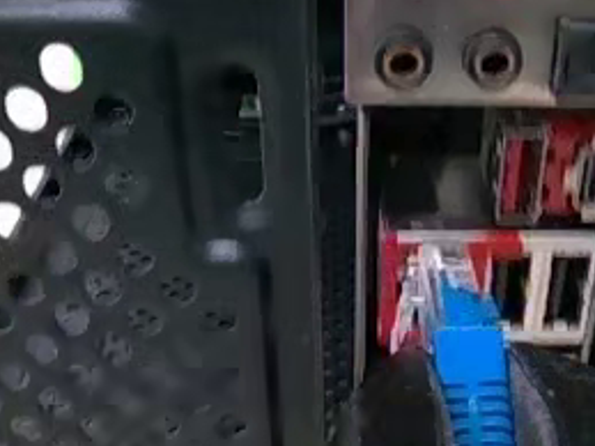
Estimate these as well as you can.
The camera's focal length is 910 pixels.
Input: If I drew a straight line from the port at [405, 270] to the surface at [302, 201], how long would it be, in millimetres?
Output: 19 millimetres
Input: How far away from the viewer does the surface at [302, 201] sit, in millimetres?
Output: 127 millimetres
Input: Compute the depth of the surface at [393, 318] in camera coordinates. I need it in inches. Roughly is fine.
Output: 5 inches
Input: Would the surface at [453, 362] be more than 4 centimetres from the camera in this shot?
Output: yep
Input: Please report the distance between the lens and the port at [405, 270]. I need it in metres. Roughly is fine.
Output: 0.13 metres
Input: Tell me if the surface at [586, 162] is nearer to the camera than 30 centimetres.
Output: yep
